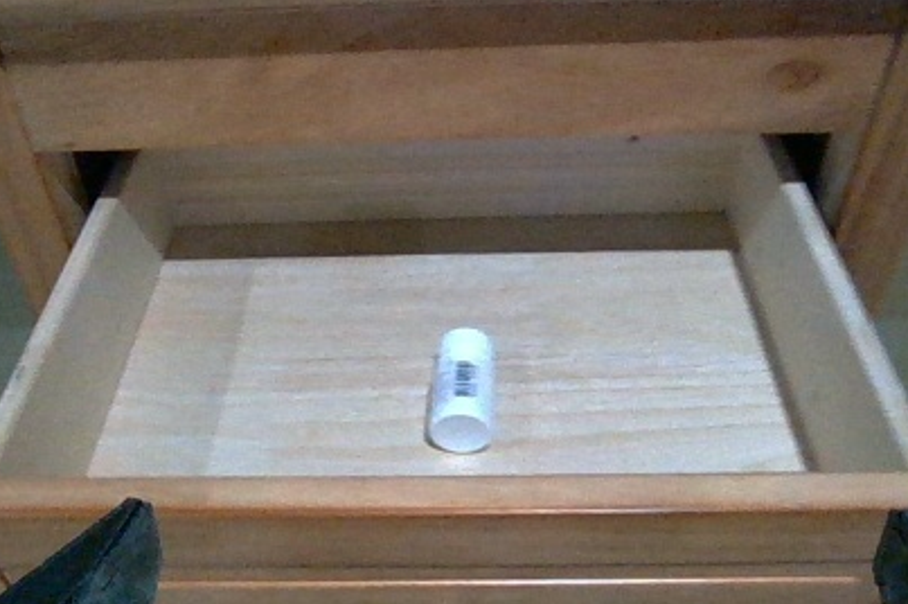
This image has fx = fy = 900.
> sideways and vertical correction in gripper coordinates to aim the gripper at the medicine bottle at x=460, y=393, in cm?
right: 0.4; down: 14.5
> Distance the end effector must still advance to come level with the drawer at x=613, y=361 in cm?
30.3
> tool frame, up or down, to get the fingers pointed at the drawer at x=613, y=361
down
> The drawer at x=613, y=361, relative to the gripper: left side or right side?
right
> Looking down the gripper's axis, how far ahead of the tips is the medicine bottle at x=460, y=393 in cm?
25.6
